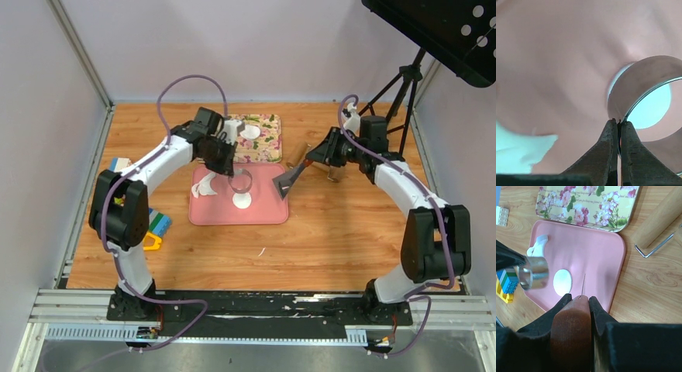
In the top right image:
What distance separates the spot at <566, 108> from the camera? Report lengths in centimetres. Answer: 23.3 centimetres.
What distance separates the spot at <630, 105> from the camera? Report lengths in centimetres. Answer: 13.4 centimetres.
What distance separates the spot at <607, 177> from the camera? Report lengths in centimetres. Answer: 7.3 centimetres.
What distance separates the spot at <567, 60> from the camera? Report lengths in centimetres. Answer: 22.0 centimetres.
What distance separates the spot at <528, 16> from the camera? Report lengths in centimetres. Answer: 20.5 centimetres.
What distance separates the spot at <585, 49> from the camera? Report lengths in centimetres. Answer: 22.0 centimetres.
